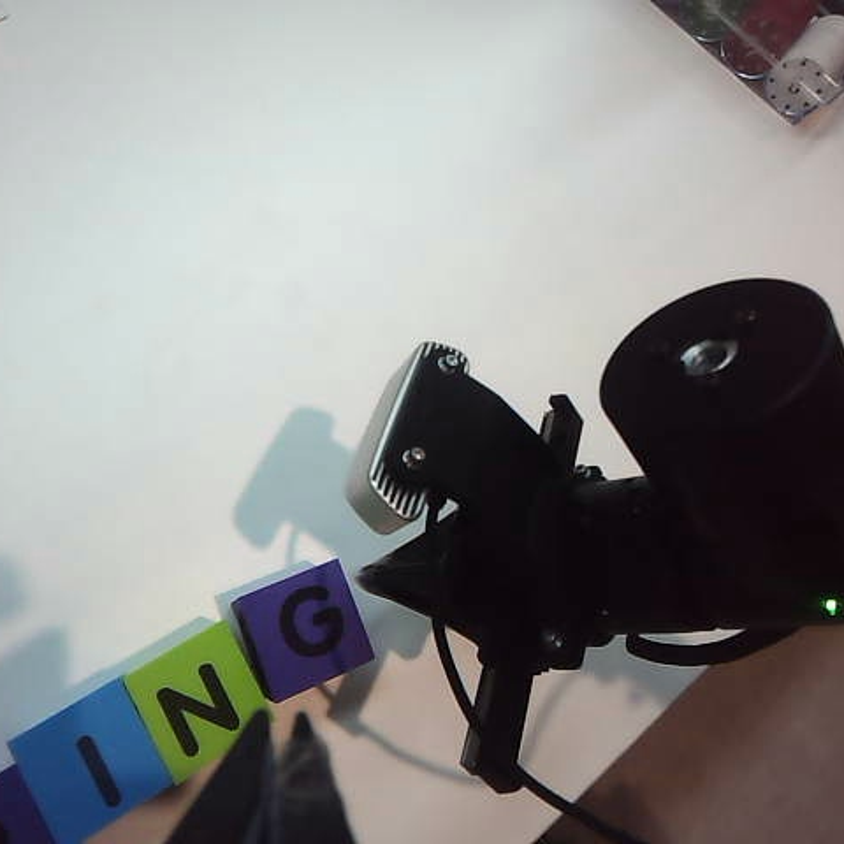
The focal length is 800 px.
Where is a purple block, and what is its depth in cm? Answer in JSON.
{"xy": [303, 628], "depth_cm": 36.9}
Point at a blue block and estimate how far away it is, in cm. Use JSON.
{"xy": [88, 763], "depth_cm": 33.6}
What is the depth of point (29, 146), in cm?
45.6
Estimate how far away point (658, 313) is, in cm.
24.2
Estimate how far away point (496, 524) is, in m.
0.284
